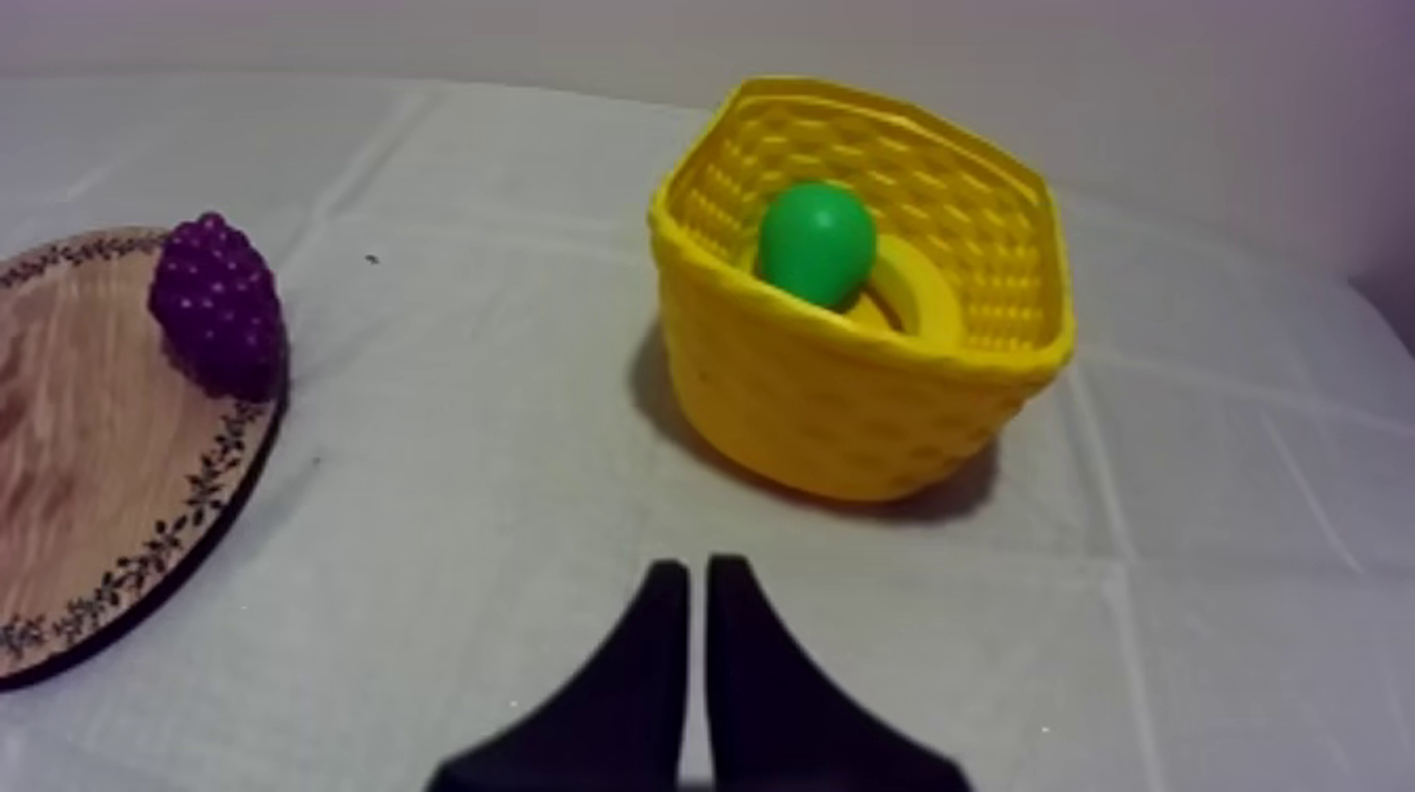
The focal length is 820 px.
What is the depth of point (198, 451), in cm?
29.6
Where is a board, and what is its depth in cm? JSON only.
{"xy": [87, 443], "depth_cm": 29.2}
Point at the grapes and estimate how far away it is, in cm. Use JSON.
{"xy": [217, 306], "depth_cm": 30.1}
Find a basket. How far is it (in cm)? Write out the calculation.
Location: (843, 401)
Edge pixels: (653, 198), (1039, 391)
Size in pixels = sqrt((1039 - 653)^2 + (391 - 198)^2) = 432 px
Actual size ≈ 16.3 cm
Depth = focal length * actual size / size in pixels = 820 * 16.3 / 432 = 30.9 cm
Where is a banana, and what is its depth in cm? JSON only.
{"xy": [929, 295], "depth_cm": 42.7}
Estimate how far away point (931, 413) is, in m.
0.297
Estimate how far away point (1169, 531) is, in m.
0.373
